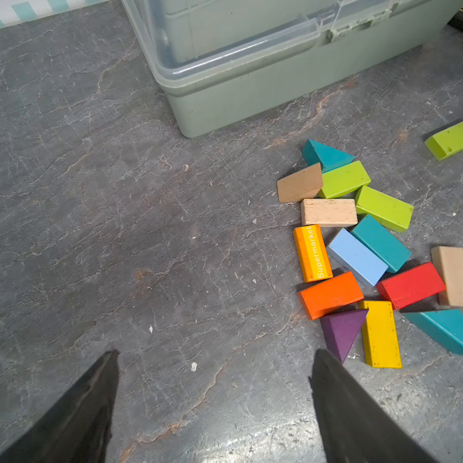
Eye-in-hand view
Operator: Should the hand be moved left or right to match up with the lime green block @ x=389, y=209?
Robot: Right.
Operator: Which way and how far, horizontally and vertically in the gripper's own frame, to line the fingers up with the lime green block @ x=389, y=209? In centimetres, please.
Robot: Right 20.4 centimeters, then down 3.3 centimeters.
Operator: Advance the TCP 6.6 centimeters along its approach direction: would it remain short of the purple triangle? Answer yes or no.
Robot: Yes.
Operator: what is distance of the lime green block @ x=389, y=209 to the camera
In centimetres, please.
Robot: 30.0 centimeters.
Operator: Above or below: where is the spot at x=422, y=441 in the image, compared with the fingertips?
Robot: Below.
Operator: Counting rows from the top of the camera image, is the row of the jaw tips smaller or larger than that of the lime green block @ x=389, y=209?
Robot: Larger.
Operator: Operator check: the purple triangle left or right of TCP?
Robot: Right.
